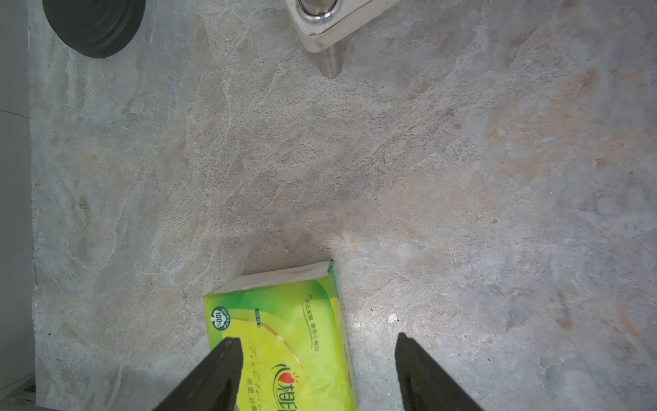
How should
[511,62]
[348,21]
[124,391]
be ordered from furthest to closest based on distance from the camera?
1. [124,391]
2. [511,62]
3. [348,21]

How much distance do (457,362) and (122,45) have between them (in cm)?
43.3

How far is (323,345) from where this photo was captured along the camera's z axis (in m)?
0.15

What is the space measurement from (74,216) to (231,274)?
19.6 centimetres

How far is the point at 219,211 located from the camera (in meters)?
0.23

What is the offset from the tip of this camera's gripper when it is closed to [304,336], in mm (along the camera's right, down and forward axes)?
(-11, 24, 55)

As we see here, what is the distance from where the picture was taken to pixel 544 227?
184mm

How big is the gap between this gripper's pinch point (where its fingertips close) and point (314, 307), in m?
0.06

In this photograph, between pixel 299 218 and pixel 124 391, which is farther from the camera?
pixel 124 391

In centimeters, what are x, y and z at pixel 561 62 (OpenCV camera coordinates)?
(18.8, -11.1, 18.0)

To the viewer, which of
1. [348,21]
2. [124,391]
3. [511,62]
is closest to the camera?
[348,21]

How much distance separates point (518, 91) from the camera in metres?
0.18

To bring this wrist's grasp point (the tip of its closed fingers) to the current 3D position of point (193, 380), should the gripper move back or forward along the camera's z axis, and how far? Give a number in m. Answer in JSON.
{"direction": "back", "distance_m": 0.027}

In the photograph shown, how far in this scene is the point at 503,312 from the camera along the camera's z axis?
0.625 feet

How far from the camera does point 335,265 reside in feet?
0.69

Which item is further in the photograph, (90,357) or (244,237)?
(90,357)

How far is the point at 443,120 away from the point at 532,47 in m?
0.08

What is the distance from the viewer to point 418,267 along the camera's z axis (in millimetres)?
200

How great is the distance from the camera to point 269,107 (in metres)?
0.22

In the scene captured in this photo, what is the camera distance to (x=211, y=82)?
226mm

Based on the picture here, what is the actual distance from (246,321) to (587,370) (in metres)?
0.27

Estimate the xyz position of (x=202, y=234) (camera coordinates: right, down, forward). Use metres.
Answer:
(-0.119, 0.019, 0.232)

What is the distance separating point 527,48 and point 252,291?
275 mm

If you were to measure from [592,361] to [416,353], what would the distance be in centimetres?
21.9

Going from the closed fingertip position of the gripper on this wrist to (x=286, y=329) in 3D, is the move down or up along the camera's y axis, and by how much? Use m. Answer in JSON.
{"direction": "down", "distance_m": 0.021}

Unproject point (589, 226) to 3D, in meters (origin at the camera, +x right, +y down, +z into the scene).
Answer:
(0.210, 0.009, 0.180)

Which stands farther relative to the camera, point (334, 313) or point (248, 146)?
point (248, 146)
